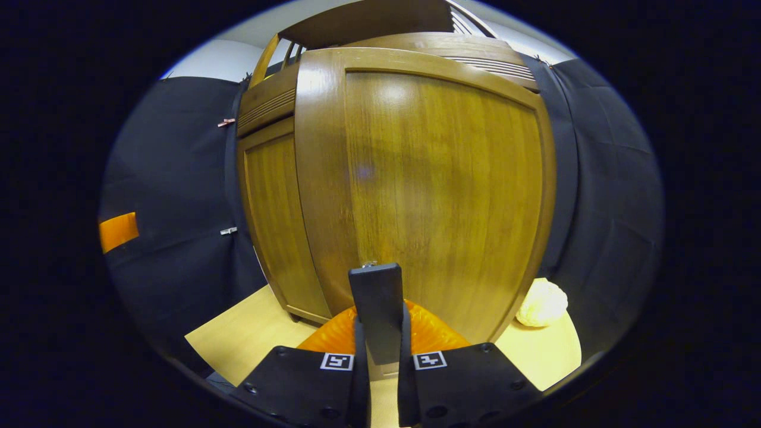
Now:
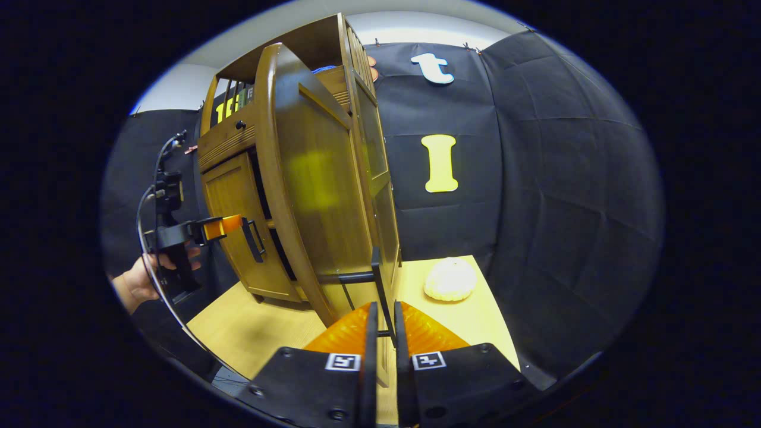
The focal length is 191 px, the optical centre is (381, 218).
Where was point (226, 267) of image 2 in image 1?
[252, 263]
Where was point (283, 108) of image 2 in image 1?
moved
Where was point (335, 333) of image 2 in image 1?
on the gripper
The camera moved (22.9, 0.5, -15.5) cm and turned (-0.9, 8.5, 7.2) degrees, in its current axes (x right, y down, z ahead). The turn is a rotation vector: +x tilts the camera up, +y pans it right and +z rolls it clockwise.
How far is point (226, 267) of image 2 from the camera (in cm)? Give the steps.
Same point in image 1: (252, 263)
Lens distortion: too large to triangulate
Estimated depth ≈ 83.2 cm
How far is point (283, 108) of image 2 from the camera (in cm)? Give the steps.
Same point in image 1: it moved, so can't triangulate
Estimated depth ≈ 8.2 cm
